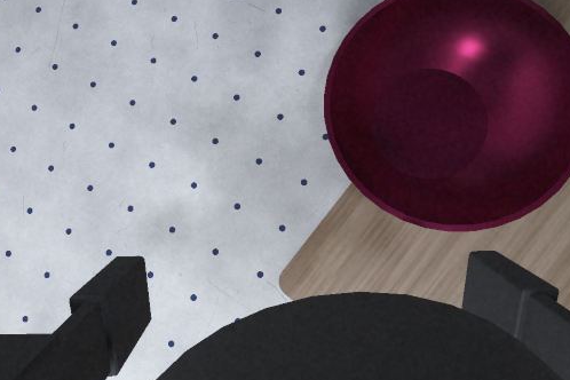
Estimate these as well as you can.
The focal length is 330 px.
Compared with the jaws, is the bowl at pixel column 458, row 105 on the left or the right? Right, judging by the image.
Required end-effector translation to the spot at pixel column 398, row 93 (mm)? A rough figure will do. Move 61 millimeters right, 68 millimeters up and 100 millimeters forward.
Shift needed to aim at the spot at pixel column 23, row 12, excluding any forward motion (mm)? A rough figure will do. Go 181 millimeters left and 124 millimeters up.
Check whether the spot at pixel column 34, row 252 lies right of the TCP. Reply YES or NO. NO
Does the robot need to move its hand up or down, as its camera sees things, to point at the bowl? Up, as the camera sees it.
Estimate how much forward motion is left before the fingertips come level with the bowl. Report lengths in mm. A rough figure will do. Around 94 millimeters to go.
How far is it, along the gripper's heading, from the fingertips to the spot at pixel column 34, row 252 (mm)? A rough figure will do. It's 100 millimeters.
